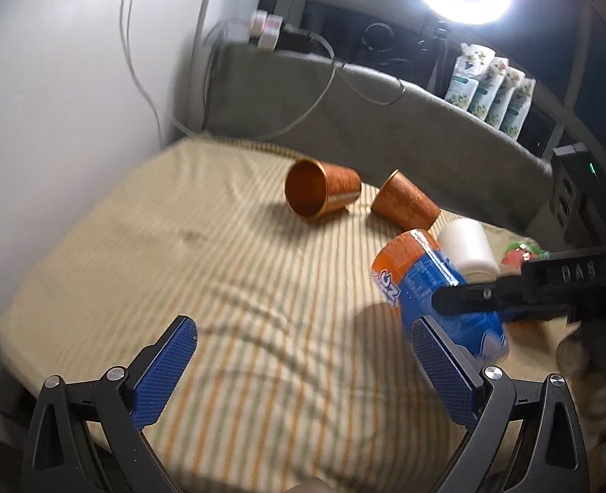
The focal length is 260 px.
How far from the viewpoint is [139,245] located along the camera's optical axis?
22.2 cm

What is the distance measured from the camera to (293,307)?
215 mm

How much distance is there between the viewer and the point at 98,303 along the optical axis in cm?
16.3

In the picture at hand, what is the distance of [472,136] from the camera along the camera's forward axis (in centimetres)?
41.5

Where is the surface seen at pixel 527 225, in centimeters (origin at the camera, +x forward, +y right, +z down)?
(50.7, 59.7, -5.2)

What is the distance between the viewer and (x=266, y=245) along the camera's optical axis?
0.877 ft

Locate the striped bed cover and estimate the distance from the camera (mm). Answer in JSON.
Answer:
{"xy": [182, 283], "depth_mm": 204}

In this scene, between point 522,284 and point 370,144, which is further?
point 370,144

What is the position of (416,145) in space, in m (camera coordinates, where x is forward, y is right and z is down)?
(0.451, 0.221, -0.197)

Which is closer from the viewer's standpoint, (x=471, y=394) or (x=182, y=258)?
(x=471, y=394)

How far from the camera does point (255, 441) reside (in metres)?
0.127

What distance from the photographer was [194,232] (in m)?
0.256

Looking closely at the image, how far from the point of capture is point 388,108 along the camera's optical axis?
1.368 ft

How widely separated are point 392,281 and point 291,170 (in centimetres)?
19.0

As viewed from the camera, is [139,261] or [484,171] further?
[484,171]

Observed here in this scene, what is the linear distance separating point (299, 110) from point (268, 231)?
0.282 m

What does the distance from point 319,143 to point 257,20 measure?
276 mm

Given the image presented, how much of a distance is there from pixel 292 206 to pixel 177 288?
0.587ft
